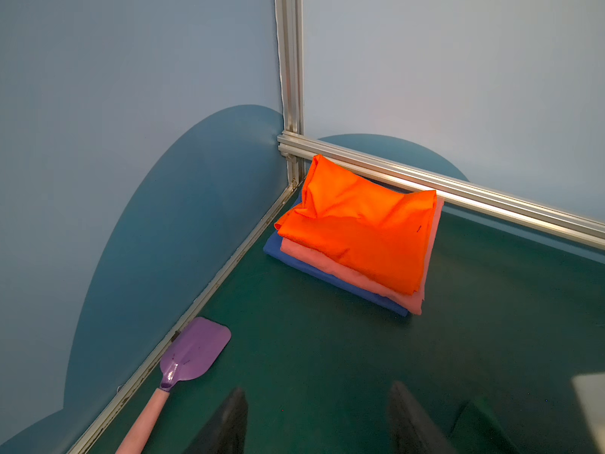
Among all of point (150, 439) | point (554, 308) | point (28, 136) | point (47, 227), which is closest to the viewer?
point (28, 136)

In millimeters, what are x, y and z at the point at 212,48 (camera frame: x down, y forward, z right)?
(-212, 345, -114)

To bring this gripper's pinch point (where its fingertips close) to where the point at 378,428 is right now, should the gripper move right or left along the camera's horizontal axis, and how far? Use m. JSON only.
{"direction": "right", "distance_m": 0.087}

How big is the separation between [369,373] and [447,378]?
10.4 centimetres

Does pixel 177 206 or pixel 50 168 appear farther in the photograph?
pixel 177 206

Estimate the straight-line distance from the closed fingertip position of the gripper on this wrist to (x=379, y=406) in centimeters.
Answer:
27.6

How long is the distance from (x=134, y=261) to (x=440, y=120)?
0.497 metres

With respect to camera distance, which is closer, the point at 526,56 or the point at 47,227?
the point at 47,227

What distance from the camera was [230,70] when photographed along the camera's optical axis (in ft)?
1.238

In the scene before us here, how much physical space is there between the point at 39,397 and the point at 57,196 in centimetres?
19.8

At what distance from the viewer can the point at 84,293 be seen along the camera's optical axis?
0.281m

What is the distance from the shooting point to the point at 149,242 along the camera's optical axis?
1.093 feet

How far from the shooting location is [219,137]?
15.16 inches

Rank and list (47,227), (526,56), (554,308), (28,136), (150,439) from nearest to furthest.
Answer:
(28,136)
(47,227)
(150,439)
(526,56)
(554,308)

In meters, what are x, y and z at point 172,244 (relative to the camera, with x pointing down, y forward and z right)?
(0.024, 0.362, -0.178)

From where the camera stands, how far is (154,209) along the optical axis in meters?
0.325

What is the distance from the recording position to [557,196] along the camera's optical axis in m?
0.409

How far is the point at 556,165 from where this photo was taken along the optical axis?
383 mm

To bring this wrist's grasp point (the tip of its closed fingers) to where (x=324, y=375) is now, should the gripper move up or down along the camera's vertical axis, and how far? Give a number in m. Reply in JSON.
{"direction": "down", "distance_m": 0.128}

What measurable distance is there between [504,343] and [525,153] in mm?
280

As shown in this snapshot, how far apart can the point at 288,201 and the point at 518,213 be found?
427mm

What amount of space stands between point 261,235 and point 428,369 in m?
0.334

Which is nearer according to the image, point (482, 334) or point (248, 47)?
point (482, 334)

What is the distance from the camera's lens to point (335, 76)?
1.528 feet

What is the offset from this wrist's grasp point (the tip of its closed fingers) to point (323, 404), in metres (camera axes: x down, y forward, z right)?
(0.150, 0.214, 0.022)

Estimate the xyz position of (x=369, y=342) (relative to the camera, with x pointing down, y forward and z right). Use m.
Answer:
(0.155, 0.351, 0.097)

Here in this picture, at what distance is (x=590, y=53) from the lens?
30.2cm
